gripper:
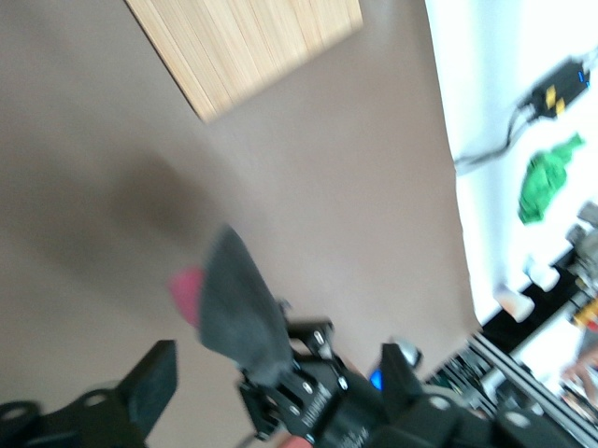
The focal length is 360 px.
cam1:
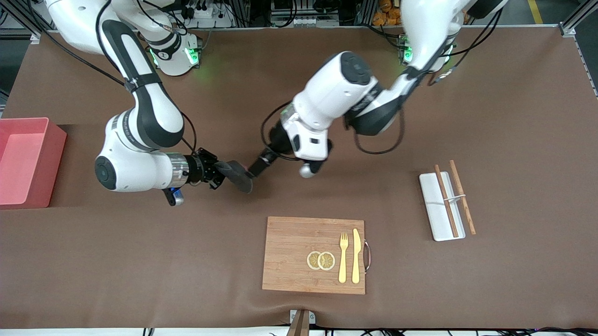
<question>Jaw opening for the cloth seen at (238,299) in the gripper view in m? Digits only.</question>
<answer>0.059</answer>
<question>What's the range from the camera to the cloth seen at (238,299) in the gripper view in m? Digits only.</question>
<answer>0.255</answer>
